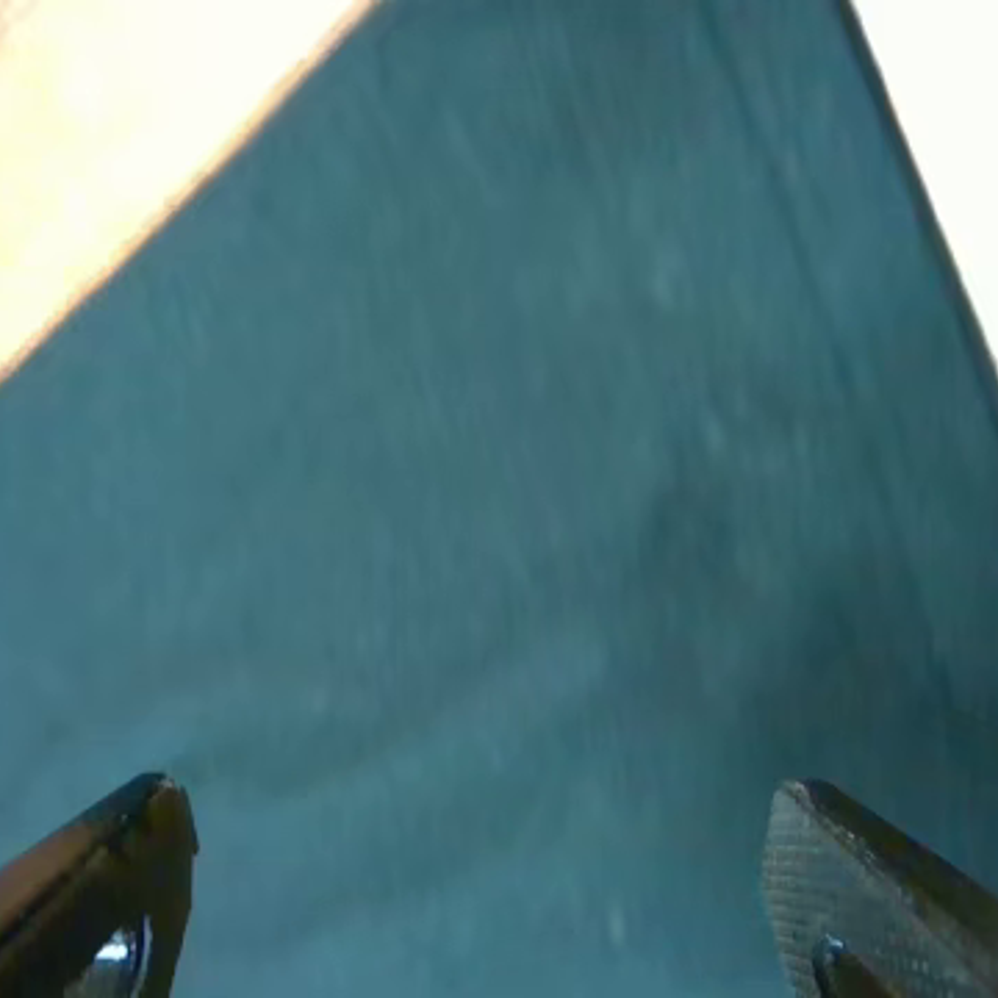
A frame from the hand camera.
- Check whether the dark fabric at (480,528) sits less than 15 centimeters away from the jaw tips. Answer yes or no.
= Yes.
